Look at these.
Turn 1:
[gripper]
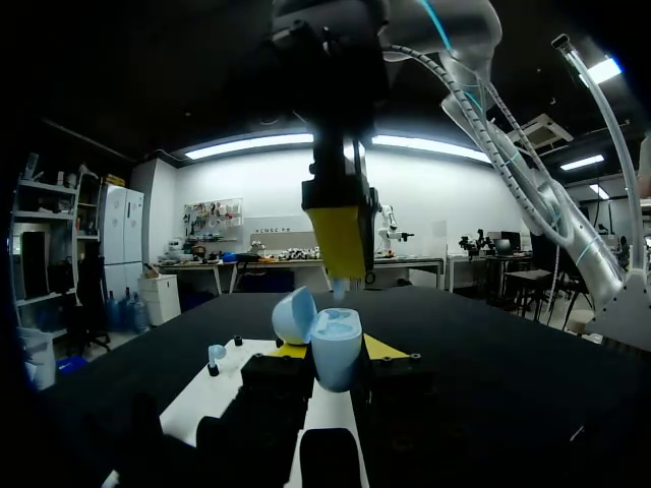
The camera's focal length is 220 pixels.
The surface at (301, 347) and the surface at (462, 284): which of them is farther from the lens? The surface at (462, 284)
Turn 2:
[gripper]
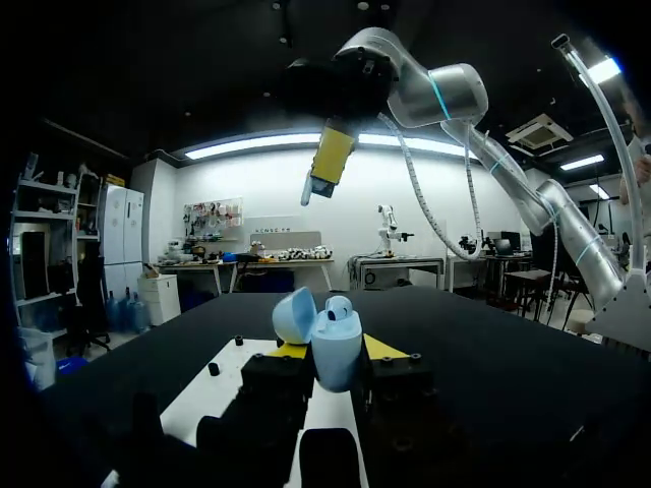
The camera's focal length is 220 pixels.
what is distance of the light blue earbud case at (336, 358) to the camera Roughly 0.08 m
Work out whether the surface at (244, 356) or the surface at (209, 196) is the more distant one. The surface at (209, 196)
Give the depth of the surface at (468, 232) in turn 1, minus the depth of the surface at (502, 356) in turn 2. 3.02 m
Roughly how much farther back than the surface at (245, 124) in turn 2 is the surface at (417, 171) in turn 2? Roughly 0.62 m
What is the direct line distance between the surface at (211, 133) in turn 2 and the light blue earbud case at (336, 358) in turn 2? Roughly 3.75 m
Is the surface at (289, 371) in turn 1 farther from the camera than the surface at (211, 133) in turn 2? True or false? False
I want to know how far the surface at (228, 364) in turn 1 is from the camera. Roughly 0.20 m
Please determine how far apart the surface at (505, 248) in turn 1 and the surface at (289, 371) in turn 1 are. Roughly 3.21 m
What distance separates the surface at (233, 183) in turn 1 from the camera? Roughly 3.00 m
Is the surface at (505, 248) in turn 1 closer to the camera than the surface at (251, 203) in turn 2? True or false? True
